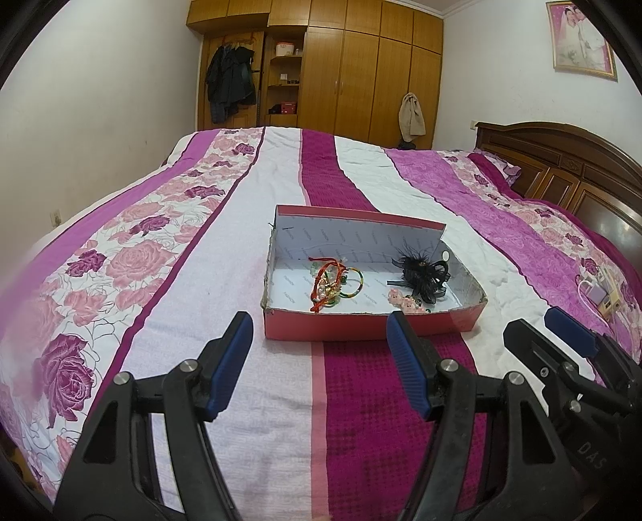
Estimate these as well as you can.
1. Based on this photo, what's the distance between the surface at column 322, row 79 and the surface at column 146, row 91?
Roughly 178 cm in a straight line.
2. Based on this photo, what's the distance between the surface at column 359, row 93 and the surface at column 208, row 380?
Roughly 282 cm in a straight line.
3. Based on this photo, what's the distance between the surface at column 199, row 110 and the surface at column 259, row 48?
Roughly 114 cm in a straight line.
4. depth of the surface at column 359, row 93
I'd estimate 221 cm.
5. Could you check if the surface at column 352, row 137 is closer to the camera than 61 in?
No
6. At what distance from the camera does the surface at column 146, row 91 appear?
146 cm or so.
